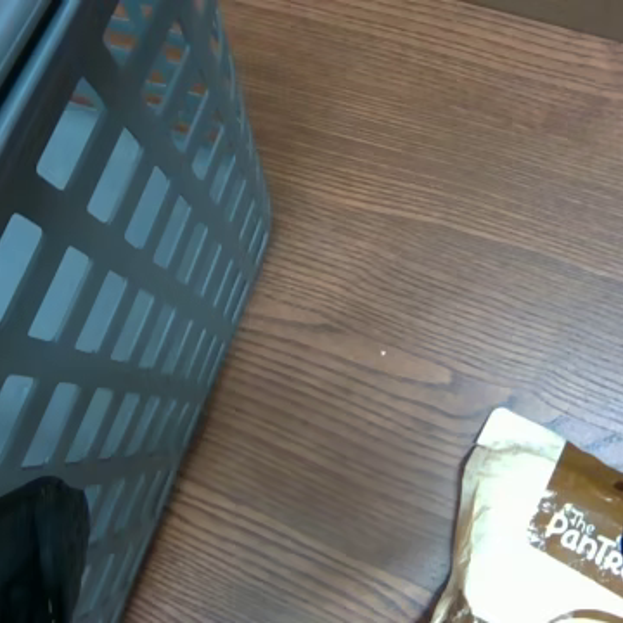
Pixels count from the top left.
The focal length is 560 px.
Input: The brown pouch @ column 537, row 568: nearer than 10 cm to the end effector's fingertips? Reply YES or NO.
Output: NO
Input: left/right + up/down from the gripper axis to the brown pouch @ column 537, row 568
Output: right: 9.8 cm, down: 17.2 cm
